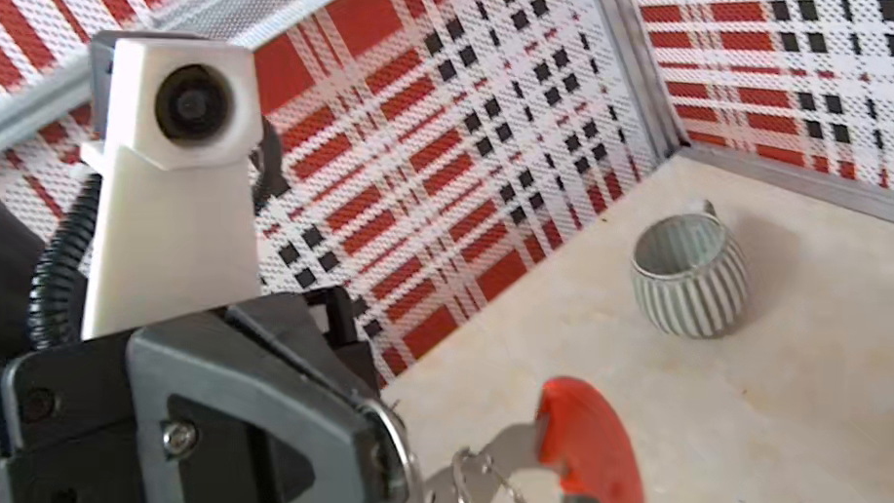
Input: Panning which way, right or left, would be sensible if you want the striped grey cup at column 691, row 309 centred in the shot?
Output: right
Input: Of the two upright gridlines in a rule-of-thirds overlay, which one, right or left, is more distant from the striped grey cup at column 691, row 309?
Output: left
